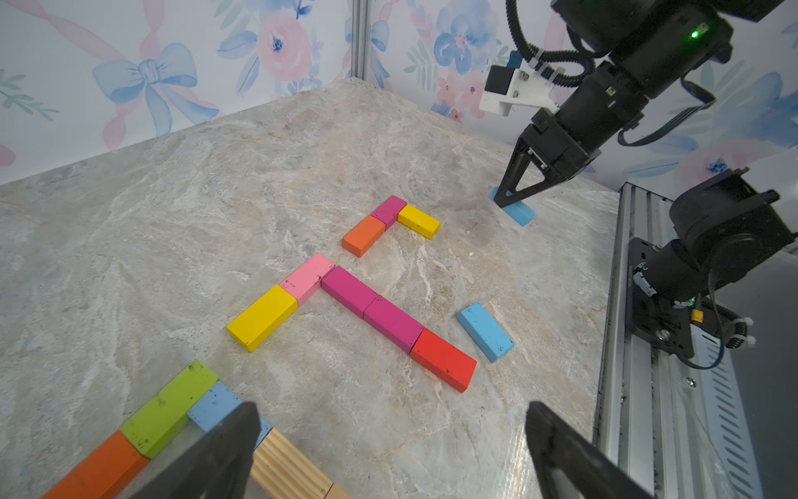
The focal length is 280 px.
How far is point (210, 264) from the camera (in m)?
0.322
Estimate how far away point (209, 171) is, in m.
0.424
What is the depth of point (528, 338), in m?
0.318
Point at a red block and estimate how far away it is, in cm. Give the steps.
Pixel: (443, 359)
Endpoints: (435, 375), (453, 346)
Size in pixels = √((453 − 435)² + (375 − 346)²) = 34 px
Actual size ≈ 3.2 cm
Depth = focal length × actual size / size in pixels = 280 × 3.2 / 34 = 26.4 cm
